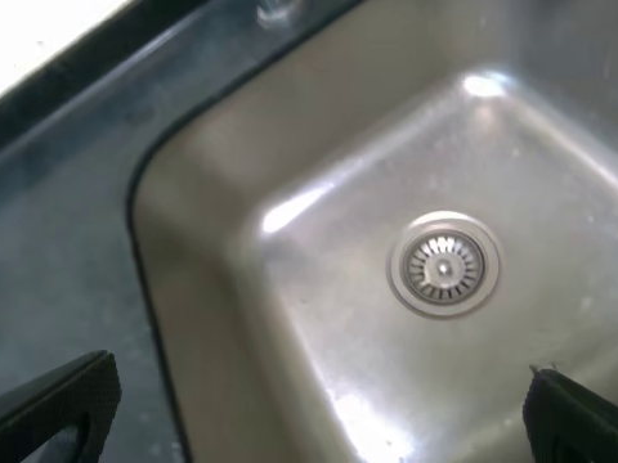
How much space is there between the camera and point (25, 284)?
1.212 ft

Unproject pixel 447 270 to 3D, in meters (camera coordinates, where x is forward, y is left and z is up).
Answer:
(0.416, -0.139, -0.039)

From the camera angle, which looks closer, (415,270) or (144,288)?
(144,288)

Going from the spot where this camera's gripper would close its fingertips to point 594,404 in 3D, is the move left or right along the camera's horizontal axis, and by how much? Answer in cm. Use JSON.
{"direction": "right", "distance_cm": 4.8}

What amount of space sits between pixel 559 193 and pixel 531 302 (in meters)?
0.114

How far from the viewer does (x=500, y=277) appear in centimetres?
39.5

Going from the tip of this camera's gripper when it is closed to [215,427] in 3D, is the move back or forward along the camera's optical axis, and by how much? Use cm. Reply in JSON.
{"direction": "forward", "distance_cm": 19.1}

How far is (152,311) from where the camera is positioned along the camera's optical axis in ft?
1.014

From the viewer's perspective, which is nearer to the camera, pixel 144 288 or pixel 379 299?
pixel 144 288

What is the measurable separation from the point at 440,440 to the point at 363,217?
23.2 centimetres

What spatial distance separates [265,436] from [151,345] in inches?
4.81

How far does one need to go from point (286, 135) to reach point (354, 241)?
0.134 meters

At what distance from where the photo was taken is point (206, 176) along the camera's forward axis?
1.387ft

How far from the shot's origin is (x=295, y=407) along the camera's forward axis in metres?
0.396

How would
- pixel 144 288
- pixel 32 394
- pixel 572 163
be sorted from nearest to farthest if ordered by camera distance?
1. pixel 32 394
2. pixel 144 288
3. pixel 572 163

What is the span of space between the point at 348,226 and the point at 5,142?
378 millimetres

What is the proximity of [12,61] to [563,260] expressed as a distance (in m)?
0.565

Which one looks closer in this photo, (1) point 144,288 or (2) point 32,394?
(2) point 32,394

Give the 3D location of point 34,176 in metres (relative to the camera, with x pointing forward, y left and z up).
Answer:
(0.429, 0.275, 0.055)

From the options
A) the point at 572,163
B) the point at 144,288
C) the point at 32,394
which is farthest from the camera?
the point at 572,163

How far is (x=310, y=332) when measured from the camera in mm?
436

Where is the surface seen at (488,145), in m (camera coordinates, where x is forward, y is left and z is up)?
(0.448, -0.194, 0.092)

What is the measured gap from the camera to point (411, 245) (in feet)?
1.437

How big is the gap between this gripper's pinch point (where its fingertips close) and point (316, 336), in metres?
0.345

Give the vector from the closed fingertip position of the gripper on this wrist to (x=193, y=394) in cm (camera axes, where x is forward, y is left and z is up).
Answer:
(19.3, 8.3, -8.2)

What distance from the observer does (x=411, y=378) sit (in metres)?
0.386

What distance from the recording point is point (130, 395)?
28.1 centimetres
